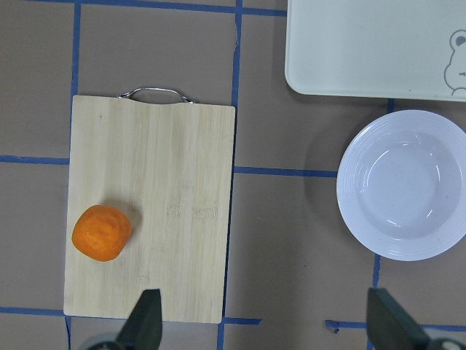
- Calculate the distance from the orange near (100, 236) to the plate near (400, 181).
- 44.6 centimeters.
